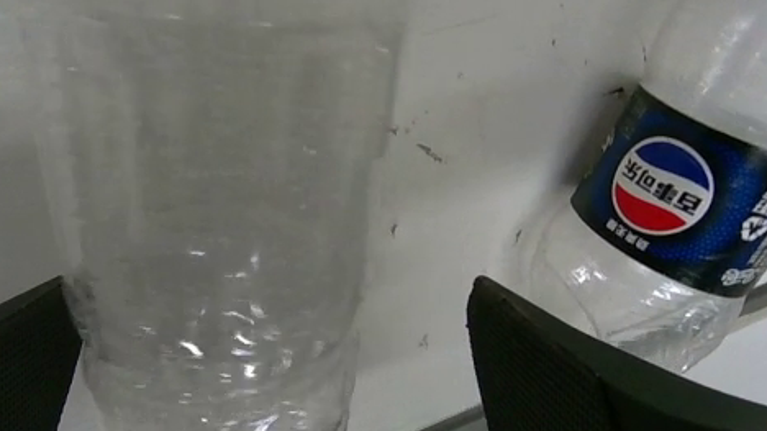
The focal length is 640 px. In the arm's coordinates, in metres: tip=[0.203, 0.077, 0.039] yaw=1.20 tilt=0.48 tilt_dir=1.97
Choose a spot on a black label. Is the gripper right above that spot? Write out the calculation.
Black label: at (702, 205)
Where the gripper would land: (246, 233)
Error right in the image ≈ 0.112 m
Error up in the image ≈ 0.009 m
Image right, in the arm's axes = (cos(yaw), sin(yaw)) = (cos(1.20), sin(1.20)) = (0.362, 0.932)
Image up, in the arm's axes = (-sin(yaw), cos(yaw)) = (-0.932, 0.362)
Move = error right × image right + error up × image up = 0.112 × (0.362, 0.932) + 0.009 × (-0.932, 0.362) = (0.032, 0.108) m
New position = tip + move = (0.203, 0.077) + (0.032, 0.108) = (0.235, 0.185) m
Distance to move = √(0.032² + 0.108²) = 0.113 m
Lined up (within 0.02 m)? 0.113 ≥ 0.02, so no
